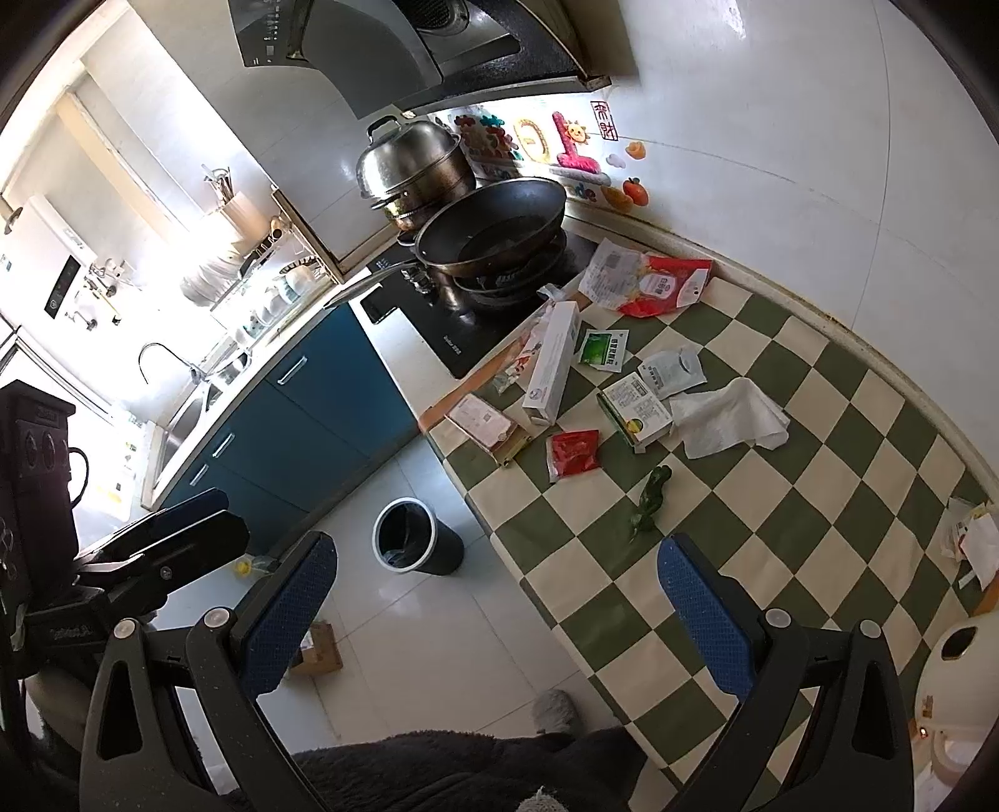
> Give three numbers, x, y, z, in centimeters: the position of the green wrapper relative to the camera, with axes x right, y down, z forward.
[18.3, 8.6, 43.8]
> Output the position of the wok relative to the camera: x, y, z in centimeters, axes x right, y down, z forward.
[-0.8, -43.7, 80.5]
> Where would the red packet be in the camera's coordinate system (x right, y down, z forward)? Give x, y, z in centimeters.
[10.2, 3.9, 52.5]
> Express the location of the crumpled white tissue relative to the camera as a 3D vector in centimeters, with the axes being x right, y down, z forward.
[30.0, -1.1, 44.4]
